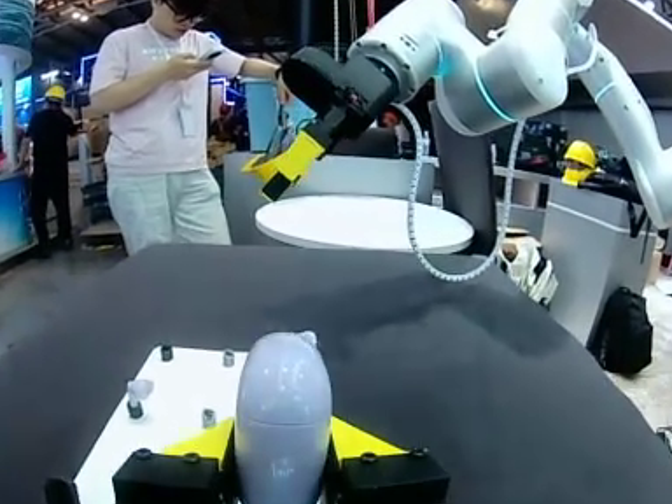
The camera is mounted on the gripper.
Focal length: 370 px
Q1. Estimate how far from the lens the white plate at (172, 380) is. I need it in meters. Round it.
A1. Approximately 0.28 metres

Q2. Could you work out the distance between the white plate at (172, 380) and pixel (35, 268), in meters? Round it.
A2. Approximately 3.04 metres

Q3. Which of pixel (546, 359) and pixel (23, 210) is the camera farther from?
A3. Pixel (23, 210)

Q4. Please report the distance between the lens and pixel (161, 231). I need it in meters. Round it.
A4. Approximately 1.06 metres

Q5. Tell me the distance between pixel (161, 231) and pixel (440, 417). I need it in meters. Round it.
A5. Approximately 1.03 metres

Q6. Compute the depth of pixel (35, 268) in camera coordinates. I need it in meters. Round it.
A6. Approximately 2.28 metres

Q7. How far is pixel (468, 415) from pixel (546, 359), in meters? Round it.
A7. Approximately 0.15 metres

